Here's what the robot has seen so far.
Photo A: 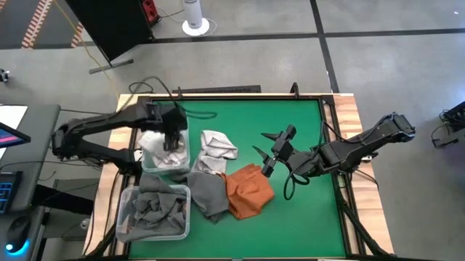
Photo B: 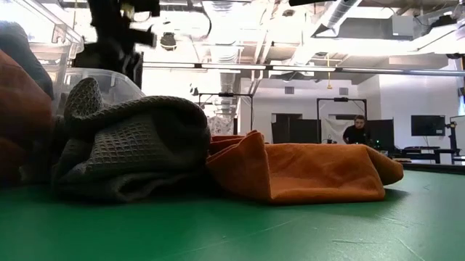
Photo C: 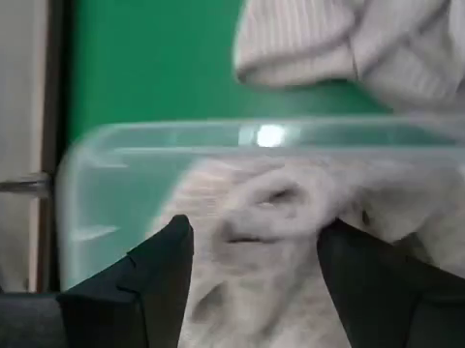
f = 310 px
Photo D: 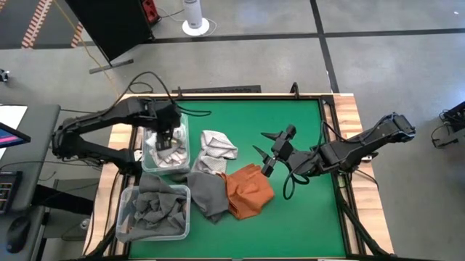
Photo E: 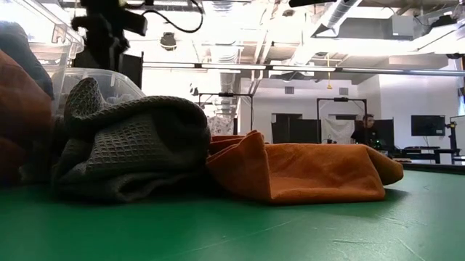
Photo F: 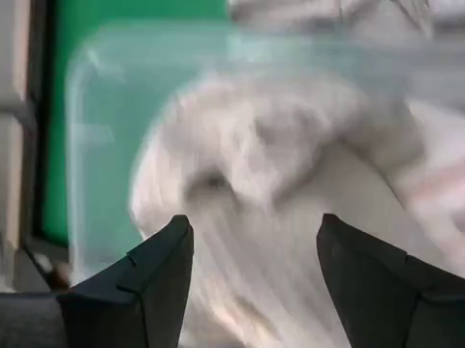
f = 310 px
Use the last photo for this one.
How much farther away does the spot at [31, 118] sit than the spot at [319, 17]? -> roughly 7.5 cm
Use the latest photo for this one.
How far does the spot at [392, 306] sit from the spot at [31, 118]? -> roughly 35.5 cm
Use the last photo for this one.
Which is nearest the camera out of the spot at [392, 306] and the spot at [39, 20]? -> the spot at [392, 306]
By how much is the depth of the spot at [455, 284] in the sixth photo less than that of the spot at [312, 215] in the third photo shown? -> 3.7 cm
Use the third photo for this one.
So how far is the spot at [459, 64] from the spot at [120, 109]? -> roughly 26.8 cm
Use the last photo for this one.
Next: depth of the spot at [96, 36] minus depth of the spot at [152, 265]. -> roughly 23.5 cm
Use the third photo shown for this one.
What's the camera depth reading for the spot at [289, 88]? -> roughly 25.4 cm
